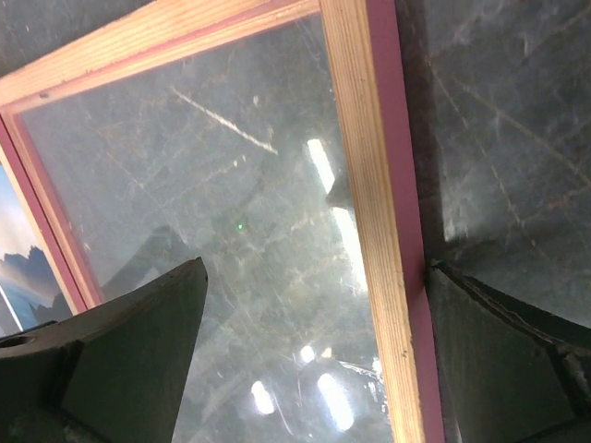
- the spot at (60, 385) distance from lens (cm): 7
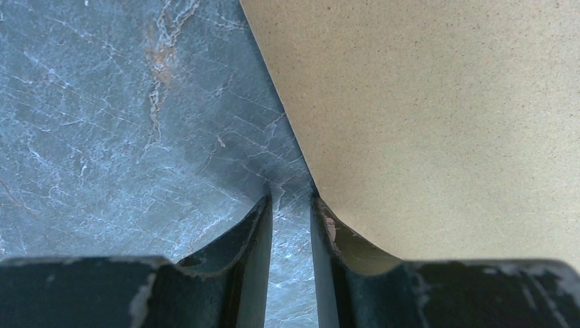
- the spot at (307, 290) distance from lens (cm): 21
